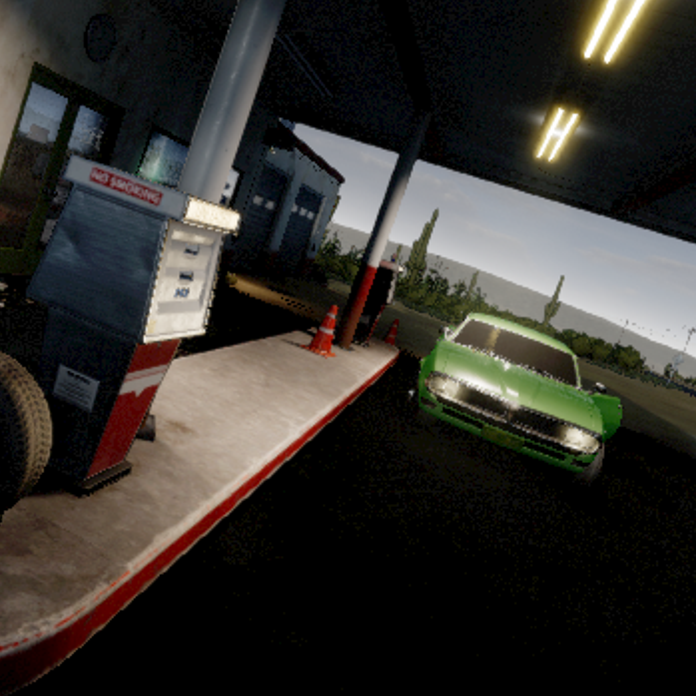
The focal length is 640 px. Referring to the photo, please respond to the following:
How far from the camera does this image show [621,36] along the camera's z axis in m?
5.11

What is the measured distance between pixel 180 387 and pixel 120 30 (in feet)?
17.8

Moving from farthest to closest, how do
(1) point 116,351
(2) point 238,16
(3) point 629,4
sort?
(3) point 629,4 → (2) point 238,16 → (1) point 116,351

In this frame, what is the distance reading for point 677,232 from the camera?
12.5 metres

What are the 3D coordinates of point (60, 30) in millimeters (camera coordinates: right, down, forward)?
(-3343, -3692, 6878)

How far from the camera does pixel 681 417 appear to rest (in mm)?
23828

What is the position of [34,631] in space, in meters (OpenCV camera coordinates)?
(-1.05, 0.93, 2.18)

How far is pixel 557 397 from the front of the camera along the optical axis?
23.4 ft

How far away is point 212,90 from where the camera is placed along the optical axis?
144 inches

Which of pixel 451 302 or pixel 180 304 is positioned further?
pixel 451 302

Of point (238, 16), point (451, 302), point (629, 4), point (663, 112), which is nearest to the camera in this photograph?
point (238, 16)

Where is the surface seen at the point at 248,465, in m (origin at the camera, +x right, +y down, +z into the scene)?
(-0.66, 0.74, 4.21)

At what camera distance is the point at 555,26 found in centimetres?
577

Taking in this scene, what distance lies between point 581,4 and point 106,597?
217 inches

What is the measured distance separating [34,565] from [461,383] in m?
4.92

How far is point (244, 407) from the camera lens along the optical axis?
211 inches

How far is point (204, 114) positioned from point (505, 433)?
14.8ft

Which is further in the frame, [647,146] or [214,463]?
[647,146]

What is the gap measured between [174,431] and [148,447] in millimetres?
398

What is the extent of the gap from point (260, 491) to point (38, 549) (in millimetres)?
1923

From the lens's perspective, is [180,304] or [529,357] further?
[529,357]

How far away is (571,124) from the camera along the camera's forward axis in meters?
7.90

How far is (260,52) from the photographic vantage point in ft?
12.0
